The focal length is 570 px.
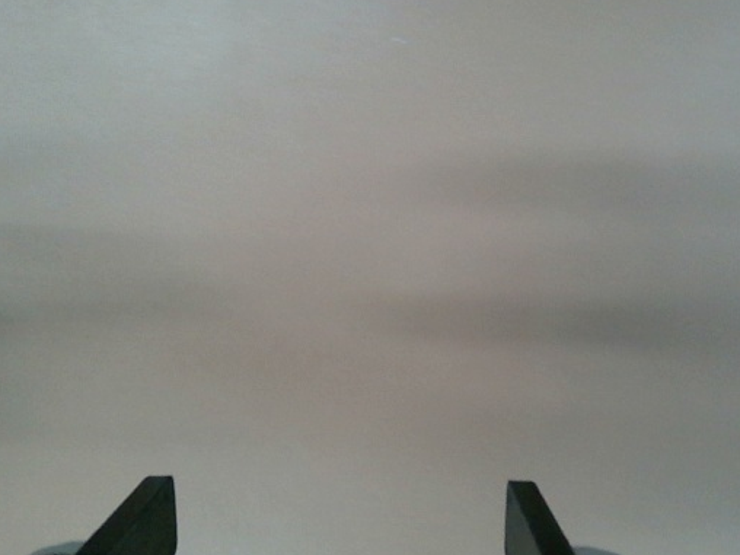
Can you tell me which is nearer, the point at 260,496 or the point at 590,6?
the point at 590,6

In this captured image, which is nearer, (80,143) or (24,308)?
(80,143)

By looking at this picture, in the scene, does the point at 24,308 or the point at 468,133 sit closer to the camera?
the point at 468,133

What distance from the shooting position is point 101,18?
14.53 inches

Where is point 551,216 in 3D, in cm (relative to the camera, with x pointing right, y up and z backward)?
(12.4, 4.2, -38.3)

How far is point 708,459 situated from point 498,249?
0.242m

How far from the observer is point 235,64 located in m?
0.371

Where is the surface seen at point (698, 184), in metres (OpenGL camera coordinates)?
(0.218, 0.062, -0.368)

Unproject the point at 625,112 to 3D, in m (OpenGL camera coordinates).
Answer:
(0.164, 0.106, -0.358)

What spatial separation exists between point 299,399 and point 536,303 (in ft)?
0.645

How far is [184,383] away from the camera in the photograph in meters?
0.448

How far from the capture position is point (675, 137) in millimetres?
360

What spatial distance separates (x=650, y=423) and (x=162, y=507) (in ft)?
1.290

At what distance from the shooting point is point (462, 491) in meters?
0.458

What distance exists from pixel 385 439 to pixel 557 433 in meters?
0.135

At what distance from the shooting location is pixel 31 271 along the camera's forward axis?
1.410 ft

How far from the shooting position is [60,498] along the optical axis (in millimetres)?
495

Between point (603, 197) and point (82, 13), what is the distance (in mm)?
363

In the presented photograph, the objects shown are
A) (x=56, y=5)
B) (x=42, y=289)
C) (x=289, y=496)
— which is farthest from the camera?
(x=289, y=496)

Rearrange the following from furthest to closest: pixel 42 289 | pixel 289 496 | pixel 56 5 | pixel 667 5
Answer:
pixel 289 496 → pixel 42 289 → pixel 56 5 → pixel 667 5

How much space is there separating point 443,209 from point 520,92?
0.294 ft

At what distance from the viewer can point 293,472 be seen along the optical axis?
0.466 m

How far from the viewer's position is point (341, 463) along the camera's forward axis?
1.508 feet
